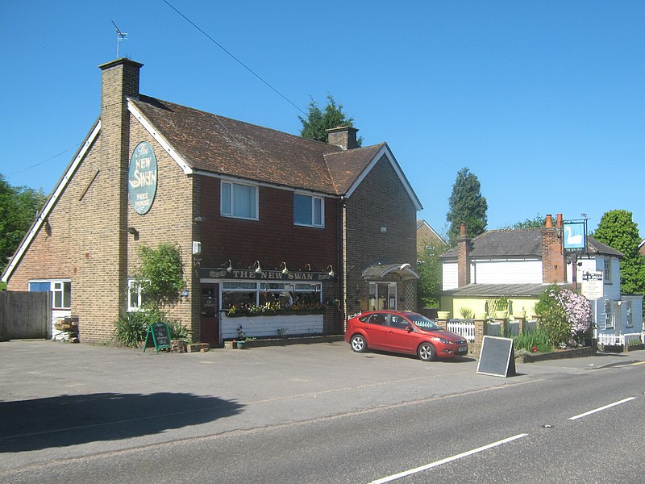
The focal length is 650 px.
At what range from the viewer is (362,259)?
2677 cm

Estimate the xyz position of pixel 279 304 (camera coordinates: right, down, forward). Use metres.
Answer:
(-1.55, 2.24, 23.31)

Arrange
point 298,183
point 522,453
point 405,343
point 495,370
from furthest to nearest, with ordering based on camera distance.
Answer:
point 298,183 > point 405,343 > point 495,370 > point 522,453

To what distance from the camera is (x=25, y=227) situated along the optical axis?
1580 inches

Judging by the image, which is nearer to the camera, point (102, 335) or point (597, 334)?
point (102, 335)

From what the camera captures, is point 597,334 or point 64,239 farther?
point 597,334

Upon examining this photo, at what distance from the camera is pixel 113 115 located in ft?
74.8

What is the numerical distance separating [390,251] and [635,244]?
25325mm

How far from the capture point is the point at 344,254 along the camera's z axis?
85.1ft

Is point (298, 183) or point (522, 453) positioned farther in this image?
point (298, 183)

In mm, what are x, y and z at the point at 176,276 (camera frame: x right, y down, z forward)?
(-4634, 1091, 20703)

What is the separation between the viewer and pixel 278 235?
23594mm

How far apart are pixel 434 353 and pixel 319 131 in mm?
30747

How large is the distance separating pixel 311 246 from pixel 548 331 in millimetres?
9927

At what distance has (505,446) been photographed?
27.6 ft

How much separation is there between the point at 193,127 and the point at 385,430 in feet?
54.6

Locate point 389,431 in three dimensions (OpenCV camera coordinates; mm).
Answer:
(978, 2791, 9555)

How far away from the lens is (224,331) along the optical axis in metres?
21.4

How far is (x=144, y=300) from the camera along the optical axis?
866 inches

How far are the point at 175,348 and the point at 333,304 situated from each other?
7521 millimetres

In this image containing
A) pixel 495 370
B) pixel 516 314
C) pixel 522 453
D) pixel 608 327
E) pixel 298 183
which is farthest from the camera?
pixel 608 327

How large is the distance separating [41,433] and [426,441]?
548 cm

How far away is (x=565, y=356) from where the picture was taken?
81.4 ft
